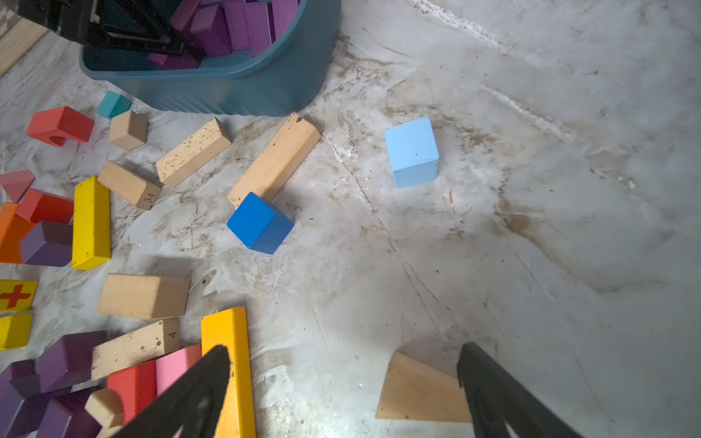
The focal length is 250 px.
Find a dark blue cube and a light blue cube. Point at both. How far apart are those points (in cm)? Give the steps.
Dark blue cube: at (259, 224), depth ≈ 17.2 cm
Light blue cube: at (412, 148), depth ≈ 15.4 cm
Offset in the image plane ≈ 11.2 cm
Depth offset = 17.2 - 15.4 = 1.8 cm
Distance = √(offset in the image plane² + depth offset²) = √(11.2² + 1.8²) = 11.3 cm
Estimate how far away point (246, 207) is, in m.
0.18
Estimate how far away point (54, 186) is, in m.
0.31
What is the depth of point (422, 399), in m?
0.12
